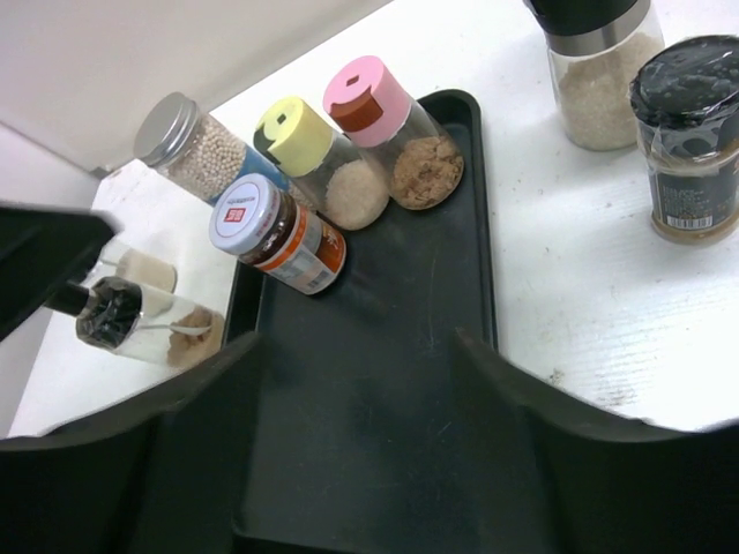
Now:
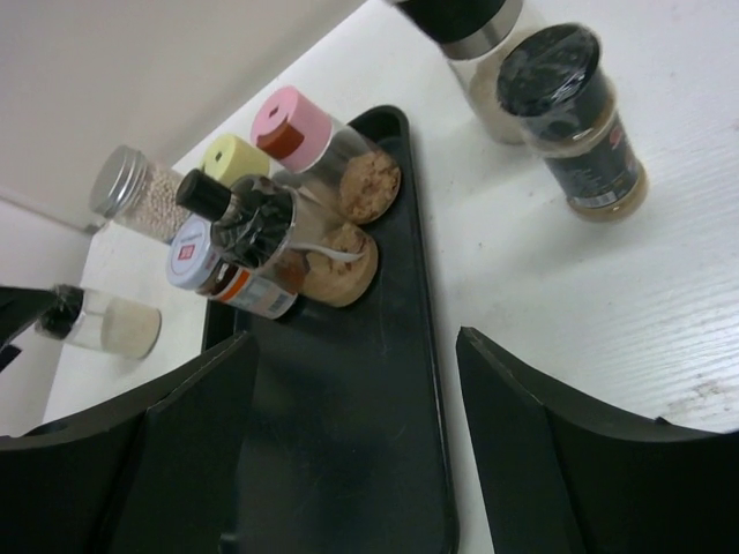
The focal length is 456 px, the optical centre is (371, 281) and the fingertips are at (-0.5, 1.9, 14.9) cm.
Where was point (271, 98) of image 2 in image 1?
[350, 66]
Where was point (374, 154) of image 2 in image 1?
[438, 139]
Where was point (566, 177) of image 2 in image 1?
[673, 195]
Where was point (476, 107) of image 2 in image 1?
[565, 107]
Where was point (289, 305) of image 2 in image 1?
[328, 282]
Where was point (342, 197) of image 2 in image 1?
[395, 179]
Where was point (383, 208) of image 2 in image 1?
[442, 196]
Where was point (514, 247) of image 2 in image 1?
[585, 257]
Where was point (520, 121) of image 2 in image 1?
[653, 132]
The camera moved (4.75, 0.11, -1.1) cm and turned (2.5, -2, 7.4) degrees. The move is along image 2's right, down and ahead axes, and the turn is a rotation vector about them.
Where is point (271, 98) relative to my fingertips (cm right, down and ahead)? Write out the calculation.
Match in image 1: (350, 66)
Lens distortion: small
Corrected for the turn = (350, 66) rotated by (-2.5, 2, -7.4) degrees = (340, 94)
Disparity in x = 340 - 271 = 69 px
Pixels from centre = 340 - 371 = -31 px
Depth = (focal length * move right - pixels from centre * move ahead) / disparity = (456 * 4.75 - (-31) * (-1.1)) / 69 = (2166 - 34.1) / 69 = 2131.9 / 69 = 30.9 cm
Right of the camera = (x - centre x) * depth / focal length = (271 - 371) * 30.9 / 456 = -6.8 cm
Down from the camera = (y - centre y) * depth / focal length = (98 - 281) * 30.9 / 456 = -12.4 cm
From the fingertips = (right, down, depth) - fingertips = (-6.8, -12.4, 30.9) - (-0.5, 1.9, 14.9) = (-6.3, -14.3, 16.0) cm
Between the fingers? no
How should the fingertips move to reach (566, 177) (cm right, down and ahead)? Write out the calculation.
Match in image 1: (673, 195)
Lens distortion: small
Corrected for the turn = (673, 195) rotated by (-2.5, 2, -7.4) degrees = (681, 174)
Disparity in x = 681 - 566 = 115 px
Pixels from centre = 681 - 371 = 310 px
Depth = (focal length * move right - pixels from centre * move ahead) / disparity = (456 * 4.75 - 310 * (-1.1)) / 115 = (2166 - (-341)) / 115 = 2507 / 115 = 21.8 cm
Right of the camera = (x - centre x) * depth / focal length = (566 - 371) * 21.8 / 456 = 9.3 cm
Down from the camera = (y - centre y) * depth / focal length = (177 - 281) * 21.8 / 456 = -5.0 cm
From the fingertips = (right, down, depth) - fingertips = (9.3, -5.0, 21.8) - (-0.5, 1.9, 14.9) = (9.8, -6.9, 6.9) cm
Between the fingers? no
